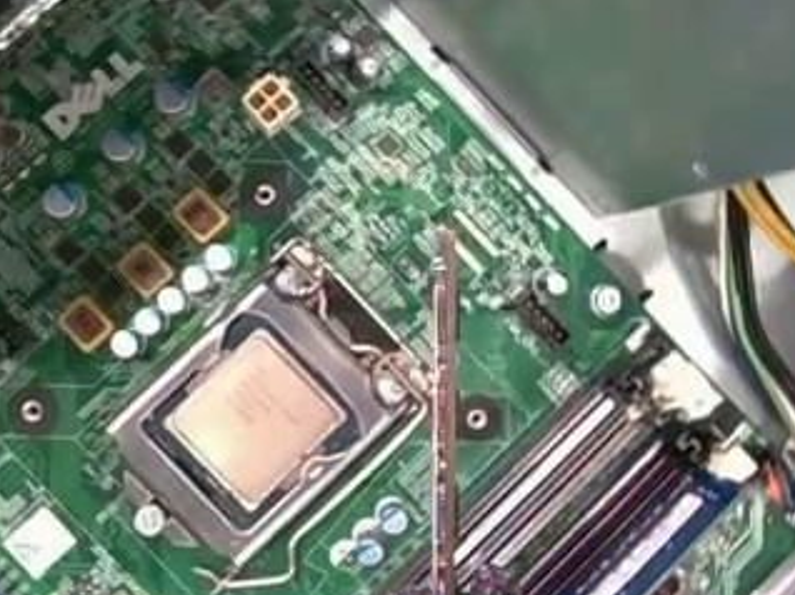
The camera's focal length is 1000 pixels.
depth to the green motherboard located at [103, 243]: 9.4 inches
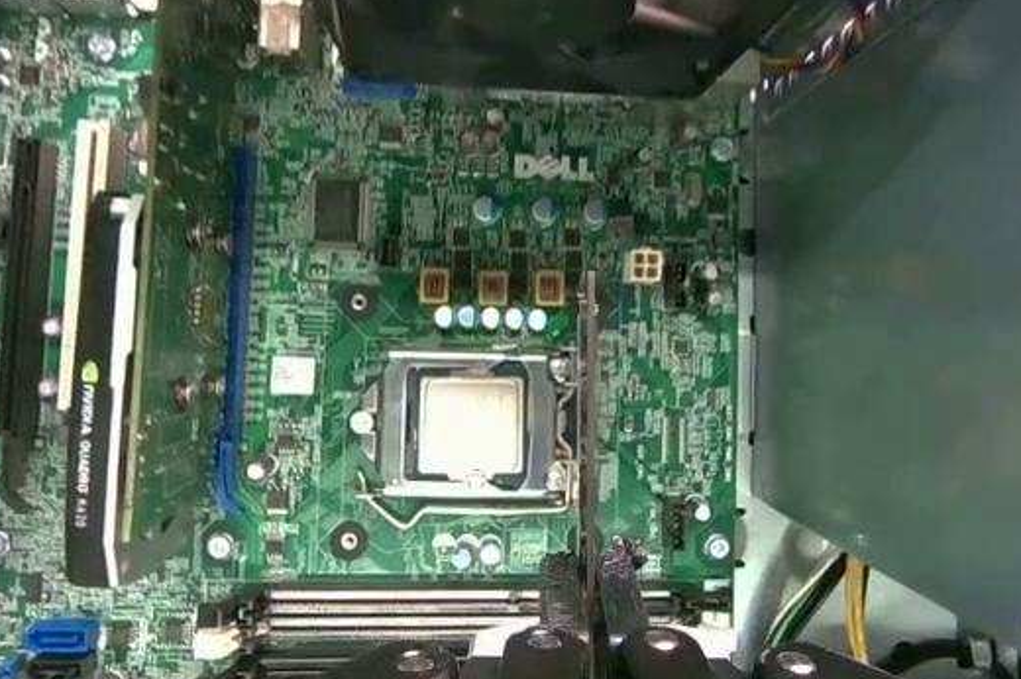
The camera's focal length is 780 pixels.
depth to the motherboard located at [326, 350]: 9.7 inches
